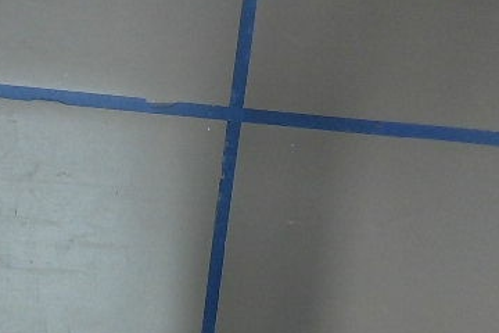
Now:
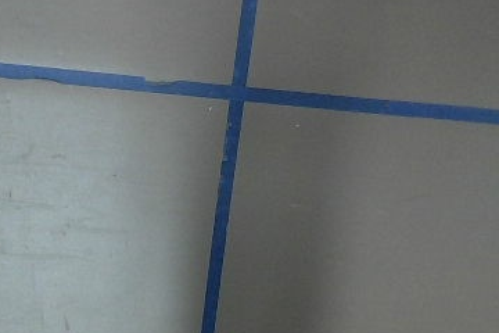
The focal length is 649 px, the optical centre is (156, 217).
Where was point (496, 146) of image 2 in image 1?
[484, 165]
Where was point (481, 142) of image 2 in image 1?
[469, 161]
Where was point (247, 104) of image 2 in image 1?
[244, 125]
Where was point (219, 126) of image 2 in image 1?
[217, 146]
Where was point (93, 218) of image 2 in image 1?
[96, 234]
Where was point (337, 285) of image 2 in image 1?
[332, 299]
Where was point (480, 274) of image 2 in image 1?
[470, 288]
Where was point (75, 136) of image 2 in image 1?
[79, 155]
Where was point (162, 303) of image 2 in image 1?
[163, 316]
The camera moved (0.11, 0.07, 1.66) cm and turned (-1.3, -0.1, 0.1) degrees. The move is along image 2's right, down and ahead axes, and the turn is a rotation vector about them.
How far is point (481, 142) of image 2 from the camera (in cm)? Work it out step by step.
Match in image 1: (469, 161)
Lens distortion: small
With the camera's turn undone = (469, 161) rotated by (1.3, 0.1, -0.1) degrees = (471, 146)
Parallax in x = 471 − 481 = -10 px
Pixels from centre = 471 − 156 = 315 px
Depth = (focal length × move right − pixels from centre × move ahead) / parallax = (649 × 0.11 − 315 × 1.66) / (-10) = (71.39 − 522.9) / (-10) = -451.51 / (-10) = 45.2 cm
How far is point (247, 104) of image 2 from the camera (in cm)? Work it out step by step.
Match in image 1: (244, 125)
Lens distortion: small
With the camera's turn undone = (244, 125) rotated by (1.3, 0.1, -0.1) degrees = (245, 110)
Parallax in y = 110 − 104 = 6 px, too small to triangulate
Depth by eye ≈ 44.0 cm
